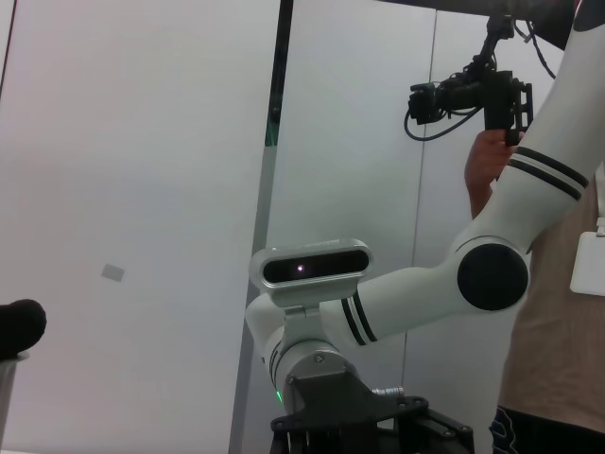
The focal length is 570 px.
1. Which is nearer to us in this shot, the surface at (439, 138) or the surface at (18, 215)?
surface at (18, 215)
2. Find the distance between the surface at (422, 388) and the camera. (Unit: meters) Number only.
1.41
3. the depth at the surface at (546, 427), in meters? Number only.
0.94
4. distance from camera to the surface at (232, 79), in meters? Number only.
0.88
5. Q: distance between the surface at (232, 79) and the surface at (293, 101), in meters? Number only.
0.57
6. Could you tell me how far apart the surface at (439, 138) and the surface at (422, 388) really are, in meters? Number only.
0.62
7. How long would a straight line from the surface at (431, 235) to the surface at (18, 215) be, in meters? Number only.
0.95
